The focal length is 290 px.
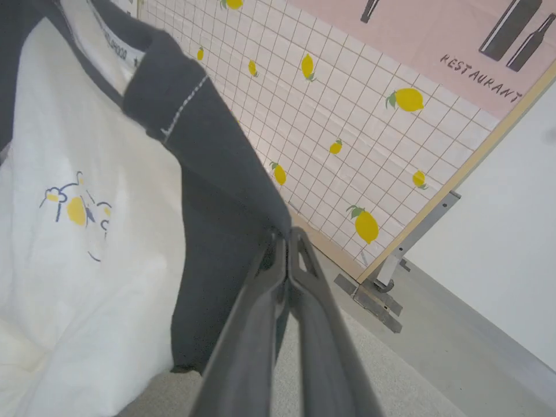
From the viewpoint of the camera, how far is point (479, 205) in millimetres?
838

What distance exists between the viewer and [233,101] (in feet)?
3.274

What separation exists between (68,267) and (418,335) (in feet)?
3.285

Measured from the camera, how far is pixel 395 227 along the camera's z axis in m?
0.822

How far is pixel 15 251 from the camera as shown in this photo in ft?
0.771

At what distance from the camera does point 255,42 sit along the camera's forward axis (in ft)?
2.819

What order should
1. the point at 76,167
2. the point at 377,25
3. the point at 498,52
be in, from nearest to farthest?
the point at 76,167 < the point at 498,52 < the point at 377,25

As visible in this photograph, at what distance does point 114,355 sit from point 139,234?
0.083 metres

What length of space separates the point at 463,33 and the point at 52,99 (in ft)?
2.345

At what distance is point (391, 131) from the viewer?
729 mm

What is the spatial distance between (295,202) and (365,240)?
0.884ft

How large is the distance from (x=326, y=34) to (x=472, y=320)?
3.397 ft

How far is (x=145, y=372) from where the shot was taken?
0.608 ft

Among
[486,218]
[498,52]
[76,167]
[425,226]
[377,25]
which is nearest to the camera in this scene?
[76,167]

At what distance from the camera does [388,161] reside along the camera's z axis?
2.504ft

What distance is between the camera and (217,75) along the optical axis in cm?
99.8

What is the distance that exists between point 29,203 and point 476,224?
102.8cm

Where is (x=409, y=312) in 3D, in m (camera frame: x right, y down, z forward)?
(0.446, 0.355, 0.974)

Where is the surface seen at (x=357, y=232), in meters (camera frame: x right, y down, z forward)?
(0.249, 0.076, 0.902)

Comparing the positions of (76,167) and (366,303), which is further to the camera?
(366,303)

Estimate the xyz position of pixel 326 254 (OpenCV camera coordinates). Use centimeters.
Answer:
(17.0, 16.4, 101.5)

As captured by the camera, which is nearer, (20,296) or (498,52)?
(20,296)

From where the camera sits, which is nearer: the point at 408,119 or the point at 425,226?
the point at 408,119
